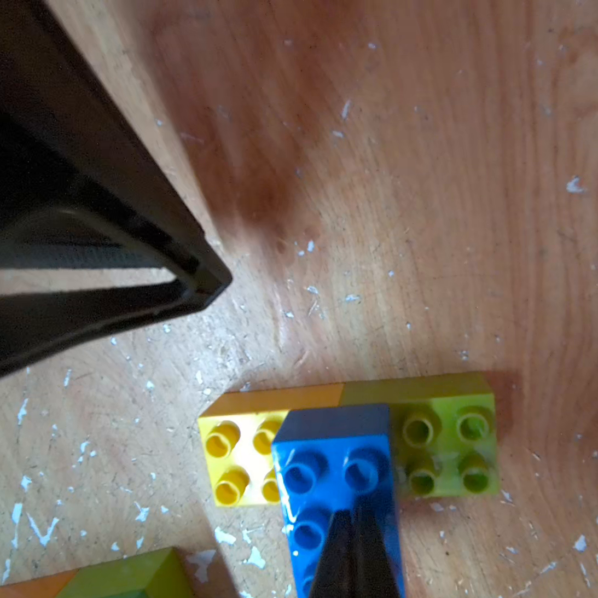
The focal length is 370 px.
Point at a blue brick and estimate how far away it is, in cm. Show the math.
Pixel: (332, 443)
Endpoints: (283, 512), (395, 502)
Size in the image = √((395 - 283)² + (512 - 502)²) = 112 px
Actual size ≈ 3.0 cm
Depth = focal length × actual size / size in the image = 370 × 3.0 / 112 = 9.9 cm
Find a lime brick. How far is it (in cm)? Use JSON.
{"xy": [150, 573], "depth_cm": 14.7}
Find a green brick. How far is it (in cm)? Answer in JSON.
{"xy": [442, 408], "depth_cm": 11.5}
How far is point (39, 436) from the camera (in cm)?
15.6
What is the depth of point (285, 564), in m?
0.154
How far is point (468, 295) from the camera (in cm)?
12.7
